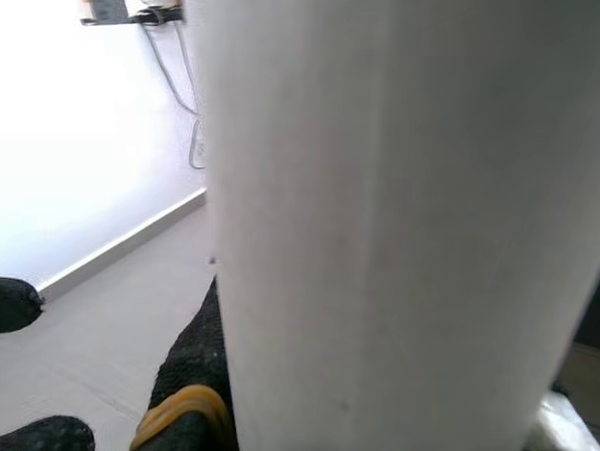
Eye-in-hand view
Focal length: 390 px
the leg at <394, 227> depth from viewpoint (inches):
2
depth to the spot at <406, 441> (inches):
2
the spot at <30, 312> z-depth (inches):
5
